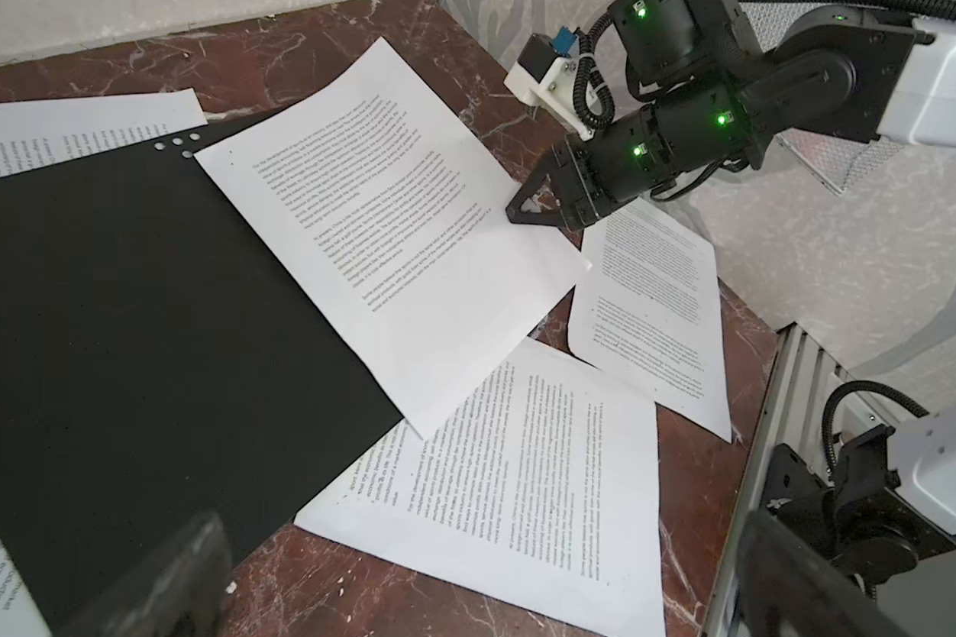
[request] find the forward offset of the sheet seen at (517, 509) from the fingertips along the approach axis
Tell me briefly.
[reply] I'd say 8.5 inches.
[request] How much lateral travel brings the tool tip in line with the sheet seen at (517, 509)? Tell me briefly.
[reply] Around 1.2 inches right.
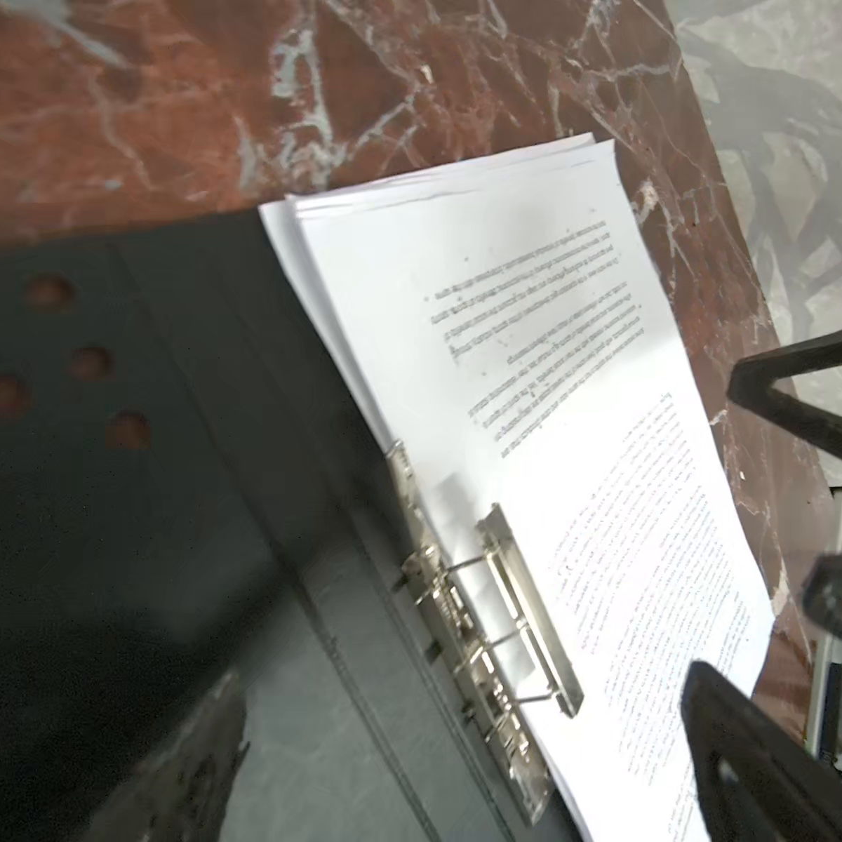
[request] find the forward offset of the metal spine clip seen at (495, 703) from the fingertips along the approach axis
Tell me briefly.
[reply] I'd say 1.5 inches.
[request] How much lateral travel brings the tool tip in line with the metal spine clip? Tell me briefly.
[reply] Around 0.5 inches right.
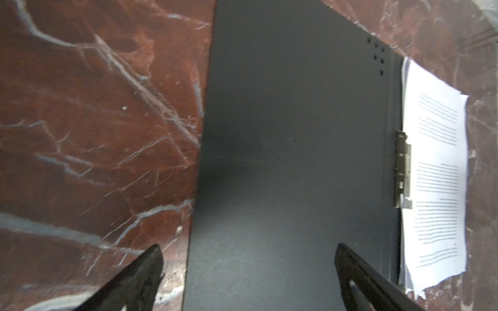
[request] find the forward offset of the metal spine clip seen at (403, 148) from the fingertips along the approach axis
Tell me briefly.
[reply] I'd say 6.3 inches.
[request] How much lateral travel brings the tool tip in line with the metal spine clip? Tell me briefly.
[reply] Around 8.7 inches right.
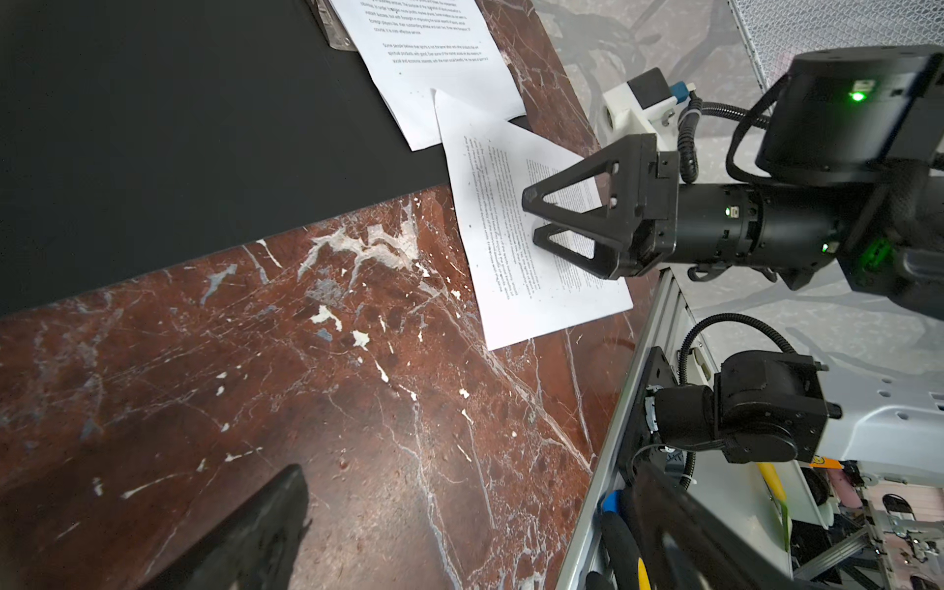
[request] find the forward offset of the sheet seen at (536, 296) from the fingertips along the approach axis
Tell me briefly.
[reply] I'd say 8.6 inches.
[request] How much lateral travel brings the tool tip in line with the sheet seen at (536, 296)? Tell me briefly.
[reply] Around 2.6 inches right.
